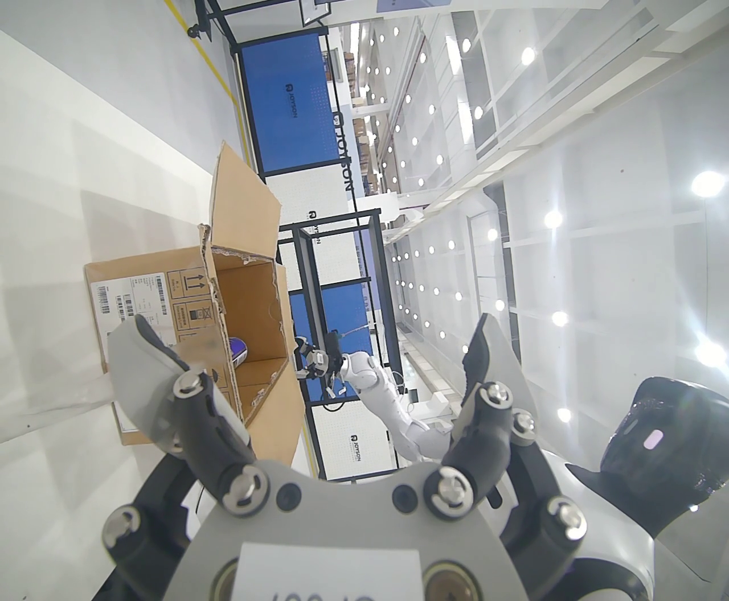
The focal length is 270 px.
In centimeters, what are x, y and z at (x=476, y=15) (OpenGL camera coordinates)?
(181.6, 411.1, -351.9)

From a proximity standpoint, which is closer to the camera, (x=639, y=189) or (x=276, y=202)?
(x=276, y=202)

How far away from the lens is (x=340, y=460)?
3346 millimetres

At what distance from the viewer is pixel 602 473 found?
453 millimetres

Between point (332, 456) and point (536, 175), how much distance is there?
17.197 ft

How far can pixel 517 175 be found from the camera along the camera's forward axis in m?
4.58

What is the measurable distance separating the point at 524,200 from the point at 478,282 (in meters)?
1.69

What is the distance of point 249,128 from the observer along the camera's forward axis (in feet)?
10.03

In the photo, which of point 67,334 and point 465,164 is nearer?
point 67,334

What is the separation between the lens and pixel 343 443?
10.858ft

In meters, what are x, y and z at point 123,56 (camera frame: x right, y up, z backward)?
(-1.166, 1.293, -1.263)

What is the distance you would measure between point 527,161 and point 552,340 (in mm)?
2996

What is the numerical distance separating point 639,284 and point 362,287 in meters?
3.57

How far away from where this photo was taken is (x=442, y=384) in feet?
20.01

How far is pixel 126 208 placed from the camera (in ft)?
1.29

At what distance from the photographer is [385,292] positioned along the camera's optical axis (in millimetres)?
1174

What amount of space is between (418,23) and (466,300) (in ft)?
16.07

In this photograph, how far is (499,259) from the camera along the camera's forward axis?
5049 mm

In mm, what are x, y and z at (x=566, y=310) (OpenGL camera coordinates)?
(3414, -76, -4128)

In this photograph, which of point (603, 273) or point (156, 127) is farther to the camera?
point (603, 273)

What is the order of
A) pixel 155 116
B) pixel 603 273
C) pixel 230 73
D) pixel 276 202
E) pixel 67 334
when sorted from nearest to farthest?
pixel 67 334 → pixel 276 202 → pixel 155 116 → pixel 230 73 → pixel 603 273

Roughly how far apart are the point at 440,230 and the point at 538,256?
2265 mm

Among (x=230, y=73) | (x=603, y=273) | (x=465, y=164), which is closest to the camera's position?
(x=230, y=73)
